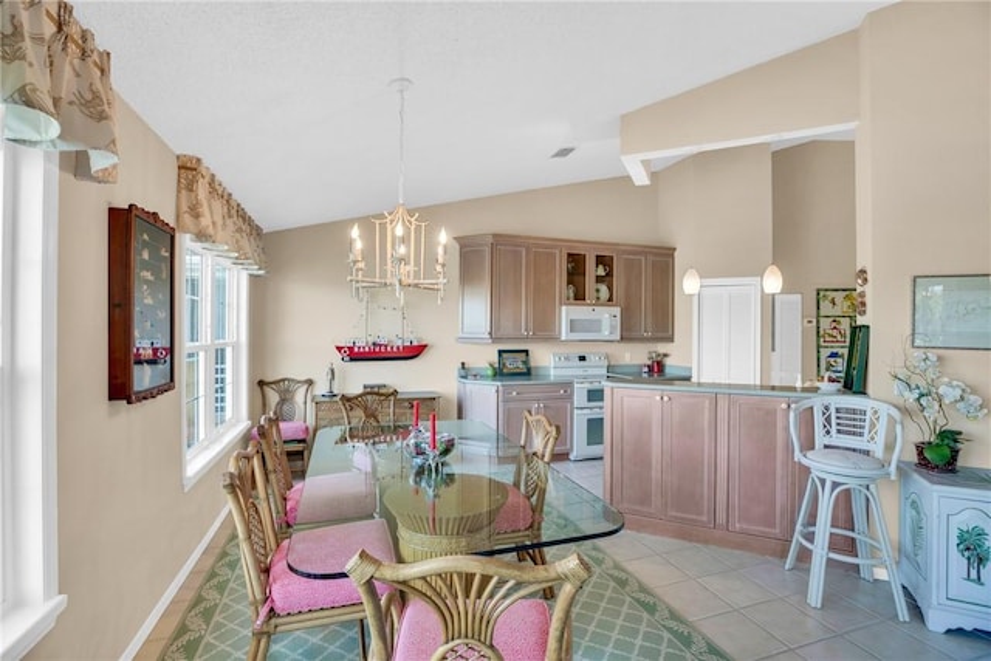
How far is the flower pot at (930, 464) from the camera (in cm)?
263.7
